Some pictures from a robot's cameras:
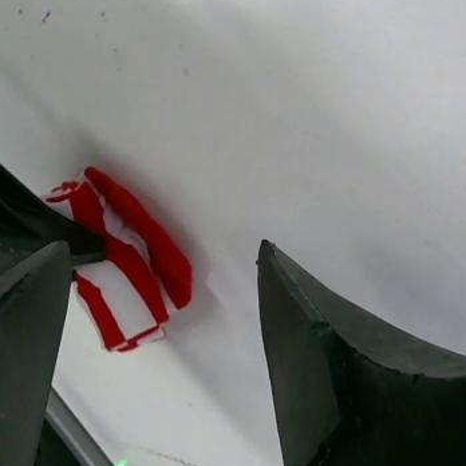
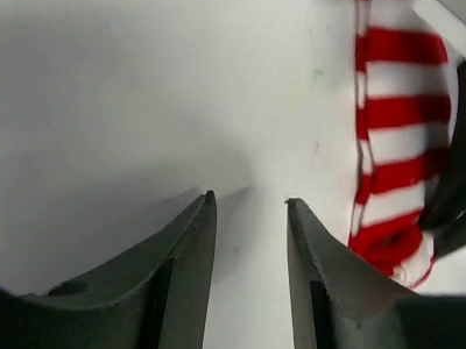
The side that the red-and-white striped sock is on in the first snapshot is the left.
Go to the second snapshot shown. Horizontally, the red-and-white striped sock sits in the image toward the right.
